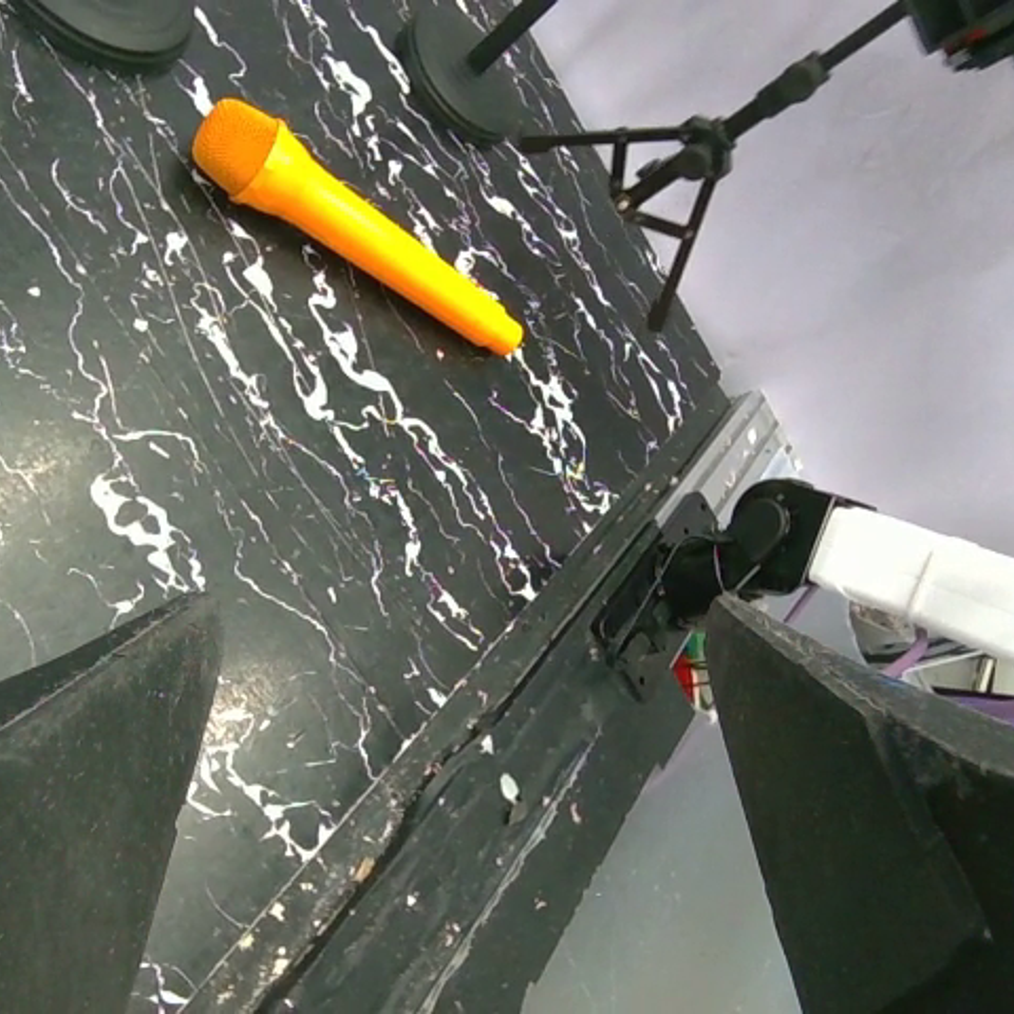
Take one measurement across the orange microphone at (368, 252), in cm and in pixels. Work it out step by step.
Real size ~ 21.3 cm
Edges: (207, 118), (480, 345)
Size in the image = sqrt((480 - 207)**2 + (345 - 118)**2) = 355 px
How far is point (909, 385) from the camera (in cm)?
75.2
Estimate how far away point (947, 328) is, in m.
0.709
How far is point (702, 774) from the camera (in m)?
0.614
